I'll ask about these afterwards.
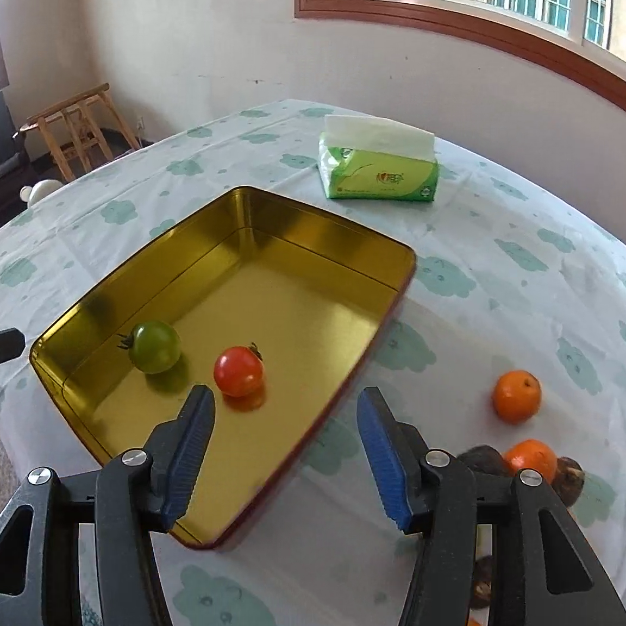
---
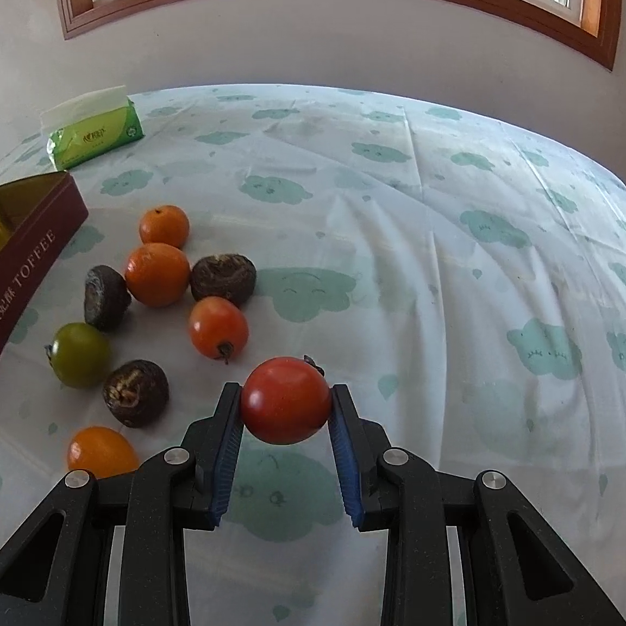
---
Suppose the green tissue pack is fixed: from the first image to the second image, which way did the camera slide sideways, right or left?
right

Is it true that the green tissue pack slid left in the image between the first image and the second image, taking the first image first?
yes

